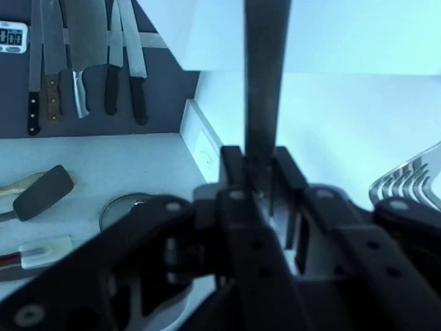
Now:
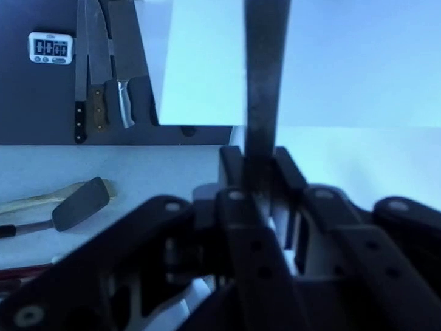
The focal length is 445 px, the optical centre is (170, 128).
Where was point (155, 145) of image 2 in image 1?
[109, 135]
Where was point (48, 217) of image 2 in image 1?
[9, 208]
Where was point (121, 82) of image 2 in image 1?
[75, 71]
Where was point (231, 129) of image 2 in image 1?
[183, 117]
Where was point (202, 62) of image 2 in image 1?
[225, 8]
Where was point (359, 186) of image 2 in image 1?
[315, 152]
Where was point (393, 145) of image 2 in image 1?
[345, 111]
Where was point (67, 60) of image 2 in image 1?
[22, 49]
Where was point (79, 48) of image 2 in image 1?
[33, 37]
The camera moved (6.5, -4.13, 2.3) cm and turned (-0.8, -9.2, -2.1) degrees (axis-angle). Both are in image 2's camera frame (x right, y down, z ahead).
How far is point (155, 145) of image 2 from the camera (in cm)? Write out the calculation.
Same point in image 1: (109, 135)
Lens distortion: small
Corrected for the turn = (109, 135) rotated by (0.8, 9.2, 2.1) degrees = (181, 128)
Shift in x = 181 - 155 = 26 px
Pixels from centre = 181 - 170 = 11 px
Depth = (focal length × move right - pixels from centre × move ahead) / shift = (445 × 6.5 - 11 × 2.3) / 26 = (2892.5 - 25.3) / 26 = 2867.2 / 26 = 110.3 cm
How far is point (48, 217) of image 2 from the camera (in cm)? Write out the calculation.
Same point in image 1: (9, 208)
Lens distortion: small
Corrected for the turn = (9, 208) rotated by (0.8, 9.2, 2.1) degrees = (84, 194)
Shift in x = 84 - 48 = 36 px
Pixels from centre = 84 - 170 = -86 px
Depth = (focal length × move right - pixels from centre × move ahead) / shift = (445 × 6.5 - (-86) × 2.3) / 36 = (2892.5 - (-197.8)) / 36 = 3090.3 / 36 = 85.8 cm
